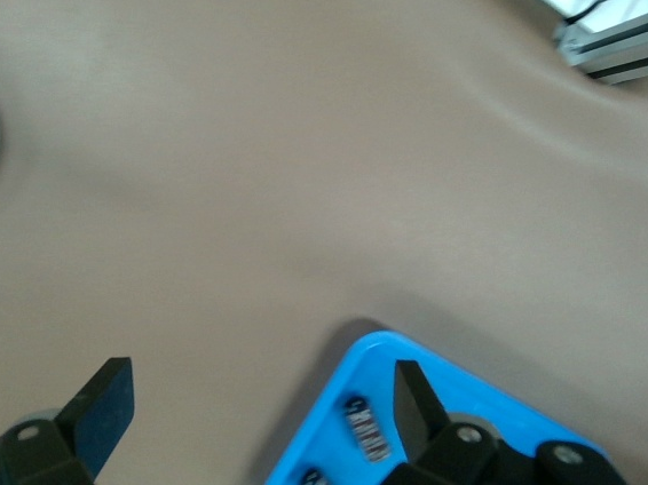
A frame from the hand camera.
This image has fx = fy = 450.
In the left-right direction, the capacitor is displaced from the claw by 81 millimeters right.
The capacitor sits 443 millimeters from the camera.
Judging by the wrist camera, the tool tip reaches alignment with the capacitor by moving down.
